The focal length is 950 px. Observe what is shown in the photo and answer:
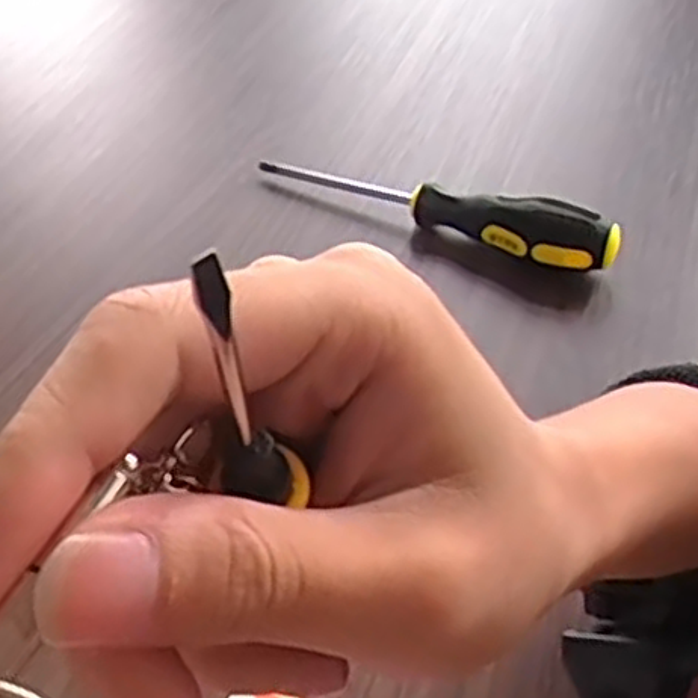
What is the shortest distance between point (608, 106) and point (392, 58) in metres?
0.147

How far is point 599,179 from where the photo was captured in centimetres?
52.4

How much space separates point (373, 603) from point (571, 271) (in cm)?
36.2

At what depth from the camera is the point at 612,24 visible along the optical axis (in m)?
0.642

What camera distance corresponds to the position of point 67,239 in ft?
1.674

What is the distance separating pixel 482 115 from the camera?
0.572 metres

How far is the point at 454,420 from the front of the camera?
152mm

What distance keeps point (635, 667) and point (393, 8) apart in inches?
20.71

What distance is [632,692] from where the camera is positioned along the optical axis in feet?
0.896

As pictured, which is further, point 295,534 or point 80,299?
point 80,299

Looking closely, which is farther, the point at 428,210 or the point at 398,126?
the point at 398,126

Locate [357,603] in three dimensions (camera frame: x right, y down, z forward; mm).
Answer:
(1, 36, 137)

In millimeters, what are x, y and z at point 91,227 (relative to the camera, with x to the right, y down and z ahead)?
(-139, -66, 515)

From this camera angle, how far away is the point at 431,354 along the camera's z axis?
151 millimetres

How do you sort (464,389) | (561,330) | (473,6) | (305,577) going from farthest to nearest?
(473,6) → (561,330) → (464,389) → (305,577)

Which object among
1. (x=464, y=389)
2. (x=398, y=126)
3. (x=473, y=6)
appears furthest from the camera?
(x=473, y=6)

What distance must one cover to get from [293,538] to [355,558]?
0.033ft

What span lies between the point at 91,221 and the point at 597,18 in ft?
1.236

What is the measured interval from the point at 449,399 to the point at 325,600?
0.124 feet

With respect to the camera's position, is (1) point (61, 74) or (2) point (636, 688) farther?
(1) point (61, 74)

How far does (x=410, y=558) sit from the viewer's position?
14.2cm

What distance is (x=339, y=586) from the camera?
13.5 centimetres

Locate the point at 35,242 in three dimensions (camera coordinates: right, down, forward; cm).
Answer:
(-16.7, -5.7, 51.0)
